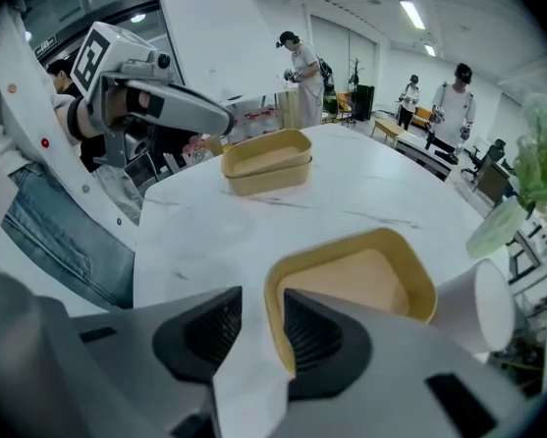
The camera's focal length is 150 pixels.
Please tell me whether the spot at pixel (x=182, y=101) or the spot at pixel (x=246, y=163) is farther from the camera.
the spot at pixel (x=246, y=163)

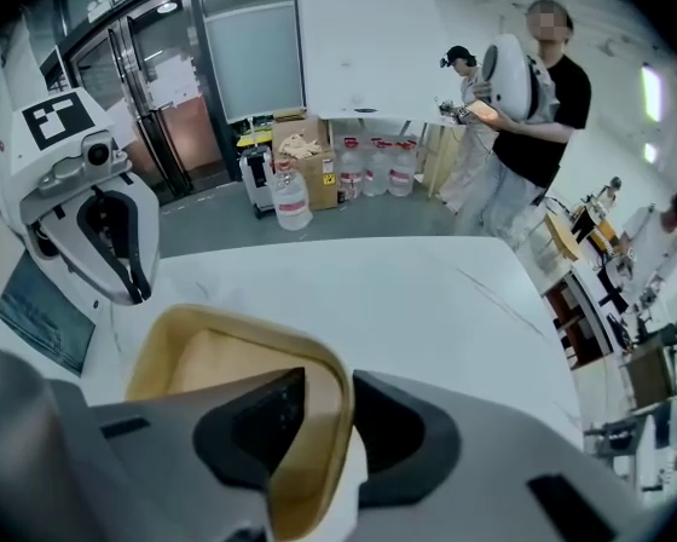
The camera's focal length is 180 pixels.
Please tell me whether the spot at pixel (x=195, y=153) or the tan container at (x=213, y=362) is farther from the camera.
the spot at pixel (x=195, y=153)

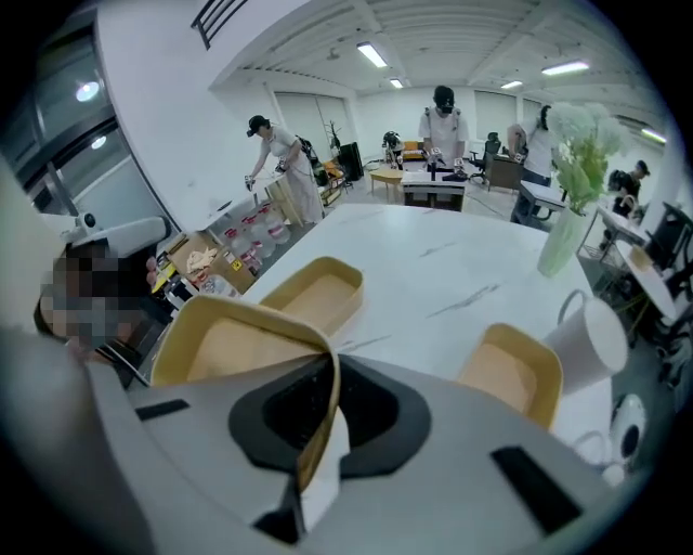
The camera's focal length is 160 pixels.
Please tell me whether the spot at pixel (x=200, y=237) or the spot at pixel (x=301, y=192) is farther from the camera.
the spot at pixel (x=301, y=192)

